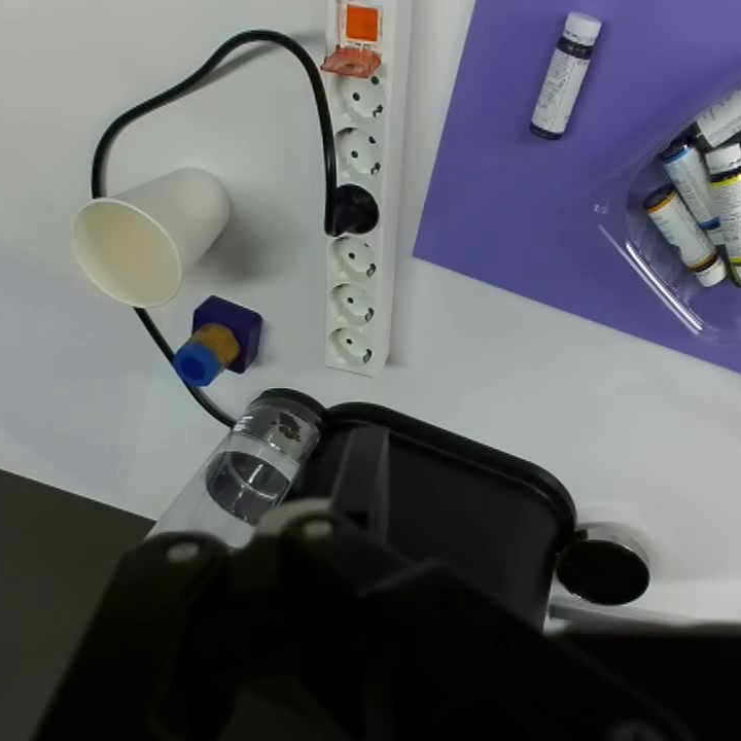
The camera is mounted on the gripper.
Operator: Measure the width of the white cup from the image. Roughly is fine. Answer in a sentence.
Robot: A grasp on the white cup requires a jaw opening of about 8 cm.
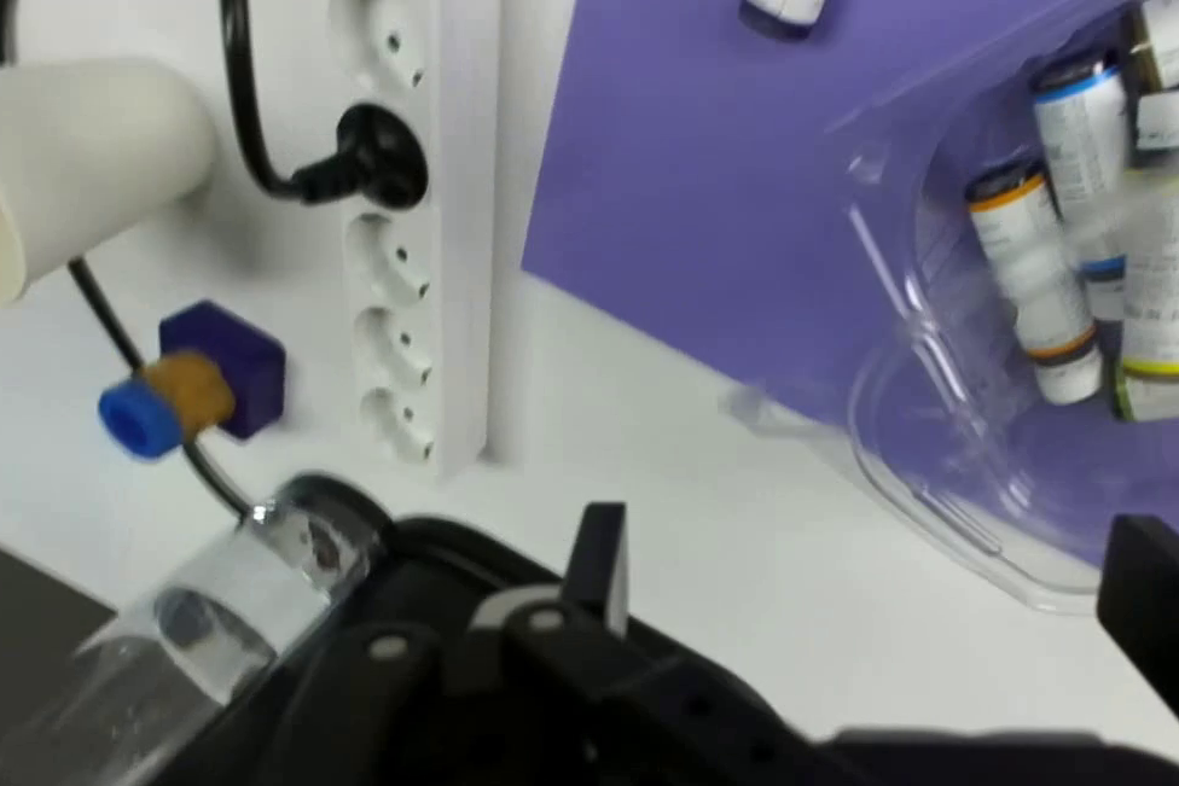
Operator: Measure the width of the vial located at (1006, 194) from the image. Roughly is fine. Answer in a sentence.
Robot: A grasp on the vial located at (1006, 194) requires a jaw opening of about 2 cm.
